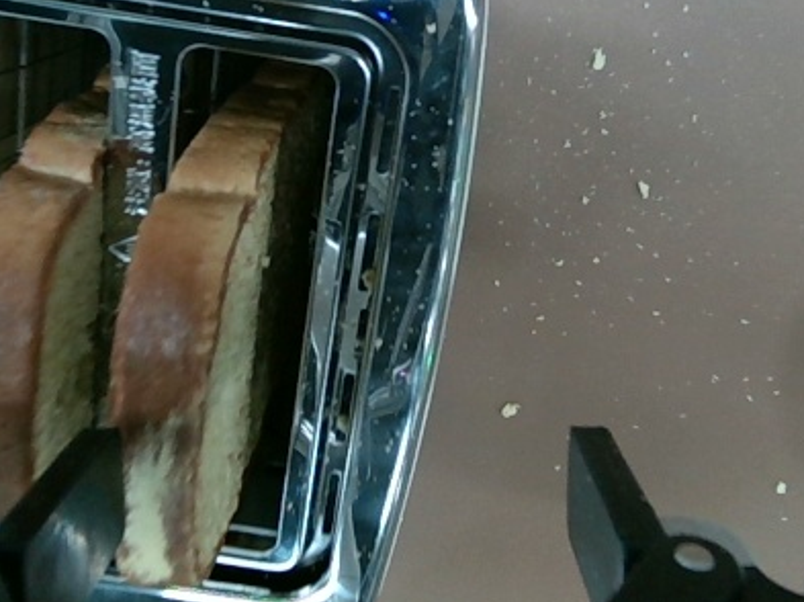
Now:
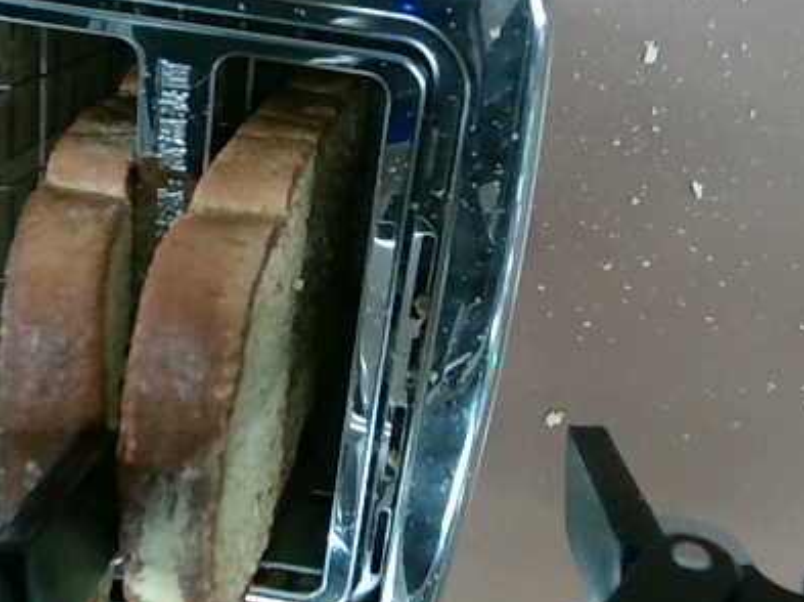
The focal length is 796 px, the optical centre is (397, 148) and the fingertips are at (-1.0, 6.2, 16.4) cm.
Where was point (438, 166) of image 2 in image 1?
[383, 150]
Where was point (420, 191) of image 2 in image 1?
[366, 172]
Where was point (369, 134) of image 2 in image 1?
[324, 126]
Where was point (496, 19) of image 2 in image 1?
[432, 16]
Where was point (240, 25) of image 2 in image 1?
[205, 20]
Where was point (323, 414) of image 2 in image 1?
[280, 395]
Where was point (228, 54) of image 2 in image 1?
[193, 45]
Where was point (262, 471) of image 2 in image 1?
[233, 435]
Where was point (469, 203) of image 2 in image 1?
[409, 182]
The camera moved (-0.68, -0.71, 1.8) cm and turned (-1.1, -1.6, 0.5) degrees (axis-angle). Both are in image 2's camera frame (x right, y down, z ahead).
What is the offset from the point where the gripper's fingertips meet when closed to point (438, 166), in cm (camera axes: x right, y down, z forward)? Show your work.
In image 1: (383, 150)
Lens distortion: small
Without the rotation = (383, 150) rotated by (1.1, 1.6, -0.5) degrees = (405, 135)
Disparity in x = 405 - 438 = -33 px
Pixels from centre = 405 - 397 = 8 px
Depth = (focal length * move right - pixels from centre * move ahead) / disparity = (796 * (-0.68) - 8 * 1.8) / (-33) = (-541.28 - 14.4) / (-33) = -555.68 / (-33) = 16.8 cm
Right of the camera = (x - centre x) * depth / focal length = (438 - 397) * 16.8 / 796 = 0.9 cm
Down from the camera = (y - centre y) * depth / focal length = (166 - 148) * 16.8 / 796 = 0.4 cm
Offset = (right, down, depth) - fingertips = (0.9, 0.4, 16.8) - (-1.0, 6.2, 16.4) = (1.9, -5.8, 0.4) cm
Between the fingers? no
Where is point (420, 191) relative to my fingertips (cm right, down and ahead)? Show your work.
In image 1: (366, 172)
Lens distortion: small
Without the rotation = (366, 172) rotated by (1.1, 1.6, -0.5) degrees = (388, 157)
Disparity in y = 157 - 191 = -34 px
Pixels from centre = 157 - 148 = 9 px
Depth = (focal length * move down - pixels from centre * move ahead) / disparity = (796 * (-0.71) - 9 * 1.8) / (-34) = (-565.16 - 16.2) / (-34) = -581.36 / (-34) = 17.1 cm
Right of the camera = (x - centre x) * depth / focal length = (420 - 397) * 17.1 / 796 = 0.5 cm
Down from the camera = (y - centre y) * depth / focal length = (191 - 148) * 17.1 / 796 = 0.9 cm
Offset = (right, down, depth) - fingertips = (0.5, 0.9, 17.1) - (-1.0, 6.2, 16.4) = (1.5, -5.3, 0.7) cm
Between the fingers? no
